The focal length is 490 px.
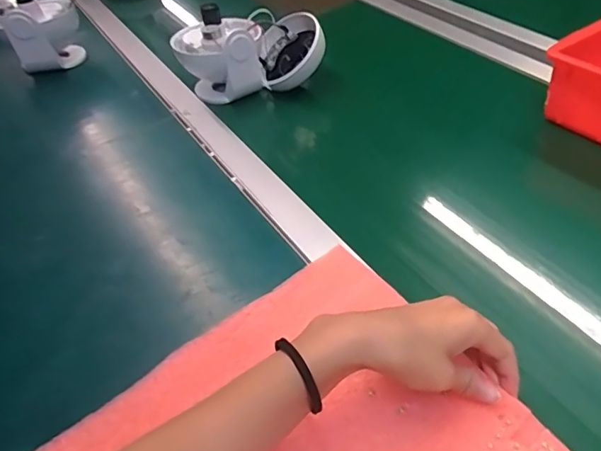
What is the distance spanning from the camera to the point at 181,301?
0.451m

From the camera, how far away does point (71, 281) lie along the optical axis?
19.41 inches

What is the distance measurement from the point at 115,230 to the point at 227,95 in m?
0.271

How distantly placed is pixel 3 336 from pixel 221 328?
19.7 cm

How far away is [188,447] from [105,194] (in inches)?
14.86

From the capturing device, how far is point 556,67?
0.546 metres

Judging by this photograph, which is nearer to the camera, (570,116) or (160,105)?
(570,116)

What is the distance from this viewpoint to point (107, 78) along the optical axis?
822mm

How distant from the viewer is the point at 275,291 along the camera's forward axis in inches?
16.71

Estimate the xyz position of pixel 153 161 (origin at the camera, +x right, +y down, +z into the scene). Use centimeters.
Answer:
(-17.1, -7.6, 62.9)

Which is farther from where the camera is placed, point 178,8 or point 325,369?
point 178,8

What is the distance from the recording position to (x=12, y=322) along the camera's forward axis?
473 millimetres

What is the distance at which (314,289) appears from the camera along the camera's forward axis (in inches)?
16.69

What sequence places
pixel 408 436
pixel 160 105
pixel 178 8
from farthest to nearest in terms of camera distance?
pixel 178 8
pixel 160 105
pixel 408 436

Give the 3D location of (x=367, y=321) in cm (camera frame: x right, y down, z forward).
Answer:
(4.2, 5.9, 29.5)

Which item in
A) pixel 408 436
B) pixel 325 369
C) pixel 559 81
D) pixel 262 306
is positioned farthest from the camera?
pixel 559 81

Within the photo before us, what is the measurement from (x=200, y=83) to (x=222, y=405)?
0.561 m

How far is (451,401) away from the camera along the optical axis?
1.074 ft

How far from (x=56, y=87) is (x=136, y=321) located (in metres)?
0.573

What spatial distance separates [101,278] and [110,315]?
0.051 meters

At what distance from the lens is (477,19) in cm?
86.4

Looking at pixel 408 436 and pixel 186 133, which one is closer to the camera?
pixel 408 436

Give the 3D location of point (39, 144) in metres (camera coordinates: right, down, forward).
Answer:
(-0.323, -0.102, 0.685)
